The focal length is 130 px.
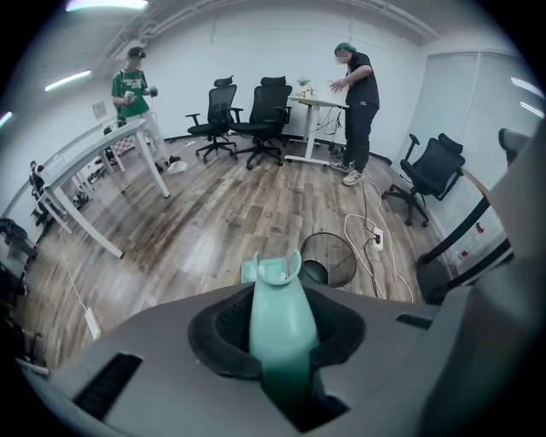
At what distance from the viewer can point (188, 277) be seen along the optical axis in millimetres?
604

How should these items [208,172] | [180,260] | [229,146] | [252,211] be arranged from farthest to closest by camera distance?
[229,146], [208,172], [252,211], [180,260]

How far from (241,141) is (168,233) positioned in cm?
200.3

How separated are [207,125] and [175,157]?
67.0cm

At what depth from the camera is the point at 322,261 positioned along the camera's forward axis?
0.672 m

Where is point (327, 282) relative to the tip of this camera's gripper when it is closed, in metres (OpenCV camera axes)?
(0.271, 0.283, 0.489)

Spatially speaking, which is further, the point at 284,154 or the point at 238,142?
the point at 238,142

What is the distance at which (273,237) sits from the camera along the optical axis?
0.808 meters

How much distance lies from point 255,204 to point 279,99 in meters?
1.428

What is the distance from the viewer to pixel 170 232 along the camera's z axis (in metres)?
0.794

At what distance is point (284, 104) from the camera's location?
129.1cm

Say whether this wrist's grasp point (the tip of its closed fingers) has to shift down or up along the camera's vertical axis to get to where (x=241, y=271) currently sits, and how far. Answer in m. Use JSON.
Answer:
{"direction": "down", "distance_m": 0.242}

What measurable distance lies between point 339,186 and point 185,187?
1601mm

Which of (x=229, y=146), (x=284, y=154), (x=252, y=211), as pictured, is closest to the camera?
(x=252, y=211)

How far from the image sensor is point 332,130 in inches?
79.21

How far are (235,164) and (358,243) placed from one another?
151.3 cm

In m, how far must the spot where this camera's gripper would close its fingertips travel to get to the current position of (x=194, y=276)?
0.726

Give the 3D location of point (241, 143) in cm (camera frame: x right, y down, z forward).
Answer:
(-54.2, -126.9, 199.8)

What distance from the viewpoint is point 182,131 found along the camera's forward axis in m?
2.438

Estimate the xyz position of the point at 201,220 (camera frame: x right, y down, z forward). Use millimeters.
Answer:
(-529, 23, 877)

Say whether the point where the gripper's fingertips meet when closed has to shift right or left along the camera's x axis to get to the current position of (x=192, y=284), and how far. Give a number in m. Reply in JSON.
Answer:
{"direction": "left", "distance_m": 0.446}

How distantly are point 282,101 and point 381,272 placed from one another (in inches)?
78.68

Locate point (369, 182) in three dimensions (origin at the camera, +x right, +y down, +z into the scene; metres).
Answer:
(1.221, -0.448, 1.376)

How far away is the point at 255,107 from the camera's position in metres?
1.340

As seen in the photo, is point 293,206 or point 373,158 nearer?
point 293,206

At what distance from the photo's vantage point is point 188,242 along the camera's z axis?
0.751 meters

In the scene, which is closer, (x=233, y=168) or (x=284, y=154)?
(x=233, y=168)
